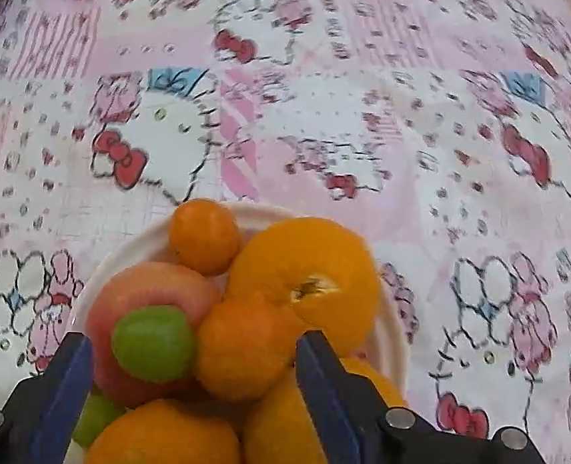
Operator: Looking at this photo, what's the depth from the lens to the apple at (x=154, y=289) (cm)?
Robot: 18.1 cm
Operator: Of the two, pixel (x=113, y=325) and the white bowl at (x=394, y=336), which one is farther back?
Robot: The white bowl at (x=394, y=336)
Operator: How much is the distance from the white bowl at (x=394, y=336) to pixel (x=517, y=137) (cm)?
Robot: 21.0 cm
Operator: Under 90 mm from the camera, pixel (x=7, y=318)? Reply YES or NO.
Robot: NO
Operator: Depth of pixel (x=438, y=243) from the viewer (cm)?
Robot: 27.4 cm
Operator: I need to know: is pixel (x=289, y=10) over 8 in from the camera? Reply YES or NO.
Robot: YES
